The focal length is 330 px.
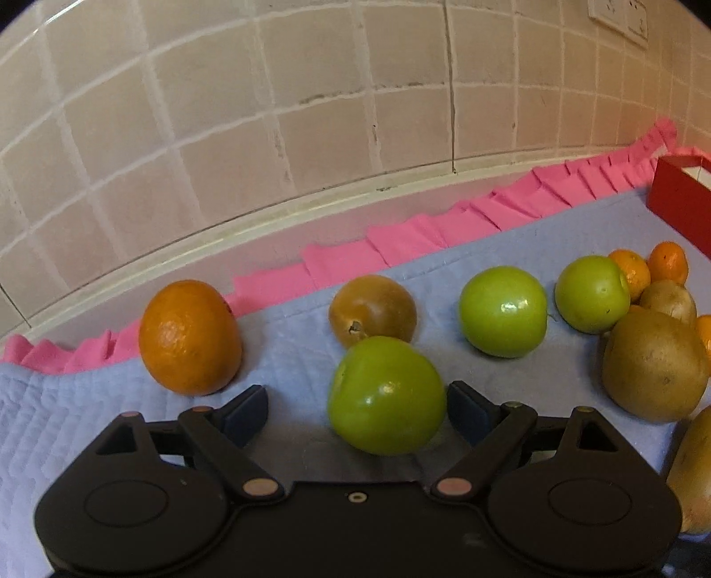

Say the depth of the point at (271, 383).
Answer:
16.0 centimetres.
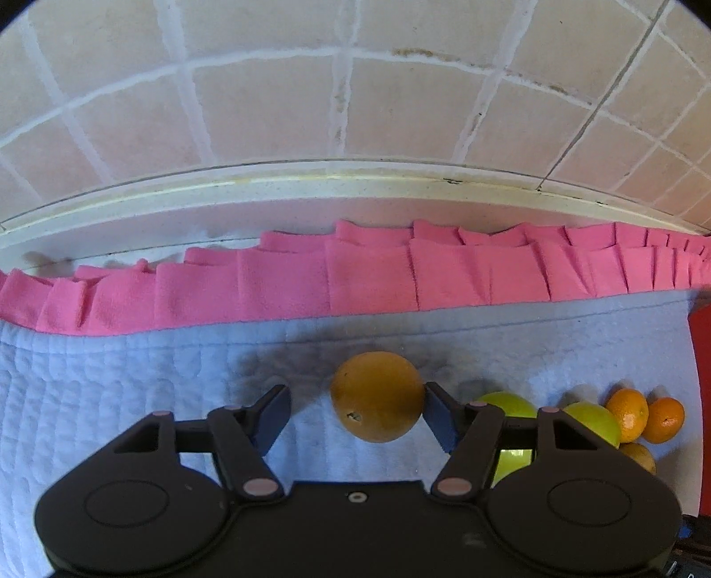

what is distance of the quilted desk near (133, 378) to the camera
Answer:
14.6 centimetres.
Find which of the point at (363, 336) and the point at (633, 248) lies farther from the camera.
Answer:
The point at (633, 248).
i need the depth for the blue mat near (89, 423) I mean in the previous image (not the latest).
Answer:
13.3 centimetres.
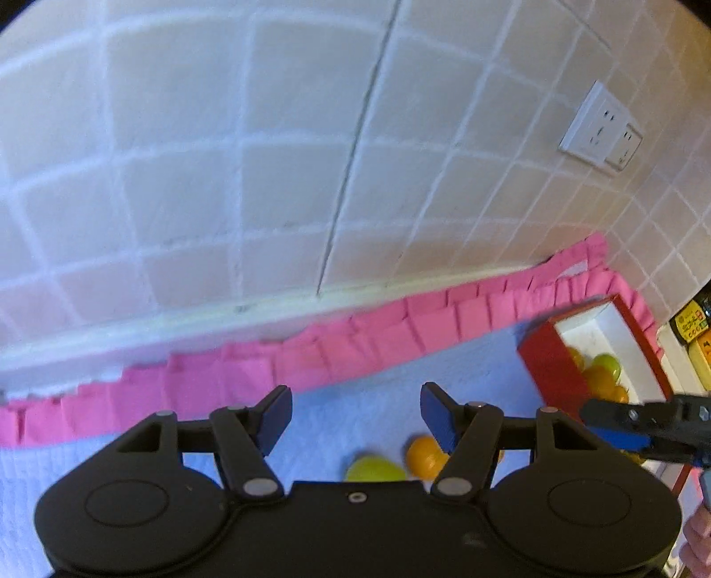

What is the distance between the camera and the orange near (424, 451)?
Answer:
24.5 centimetres.
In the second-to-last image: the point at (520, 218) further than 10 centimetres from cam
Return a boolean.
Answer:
True
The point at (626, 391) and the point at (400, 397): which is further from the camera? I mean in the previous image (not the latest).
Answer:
The point at (626, 391).
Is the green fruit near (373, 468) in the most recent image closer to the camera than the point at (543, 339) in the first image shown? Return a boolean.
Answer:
False
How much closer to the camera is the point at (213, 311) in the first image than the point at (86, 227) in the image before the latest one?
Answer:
2.5 centimetres.
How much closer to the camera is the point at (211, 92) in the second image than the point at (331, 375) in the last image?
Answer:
16.5 centimetres.
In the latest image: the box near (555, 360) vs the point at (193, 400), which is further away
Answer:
The box near (555, 360).
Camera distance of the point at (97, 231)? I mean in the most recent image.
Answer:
16.0 centimetres.
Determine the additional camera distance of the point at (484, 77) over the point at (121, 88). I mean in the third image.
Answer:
6.8 centimetres.
